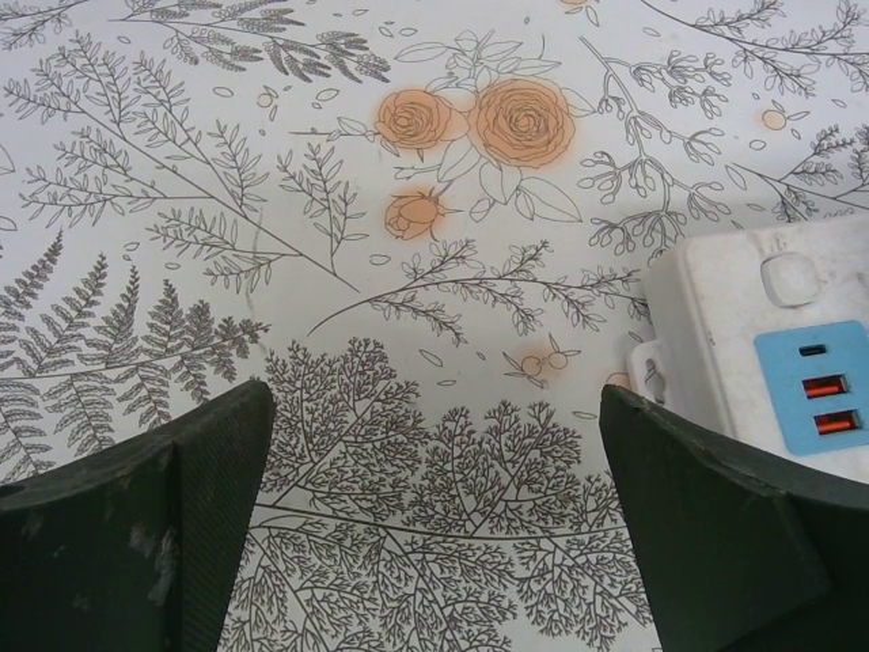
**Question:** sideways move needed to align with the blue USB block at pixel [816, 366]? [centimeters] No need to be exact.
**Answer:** right 11

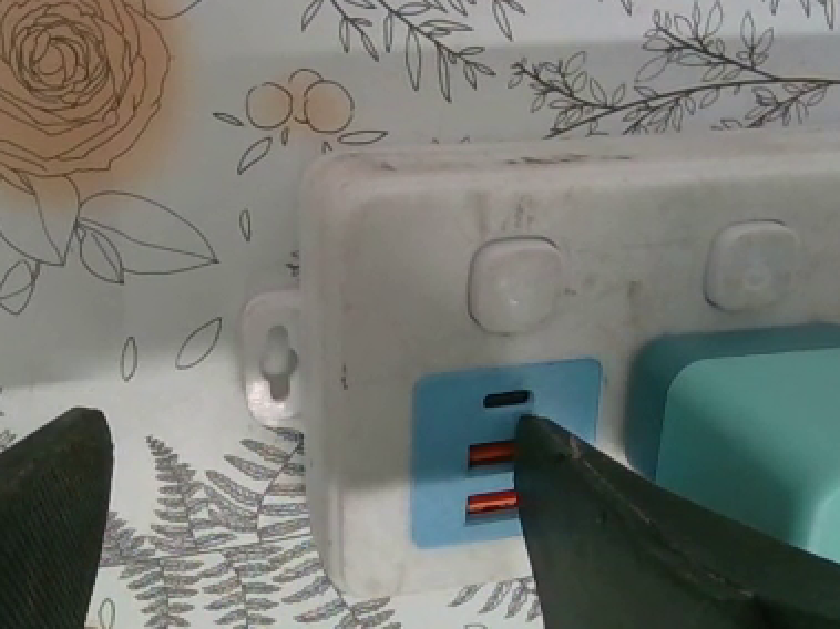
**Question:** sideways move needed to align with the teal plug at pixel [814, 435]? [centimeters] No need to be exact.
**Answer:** right 7

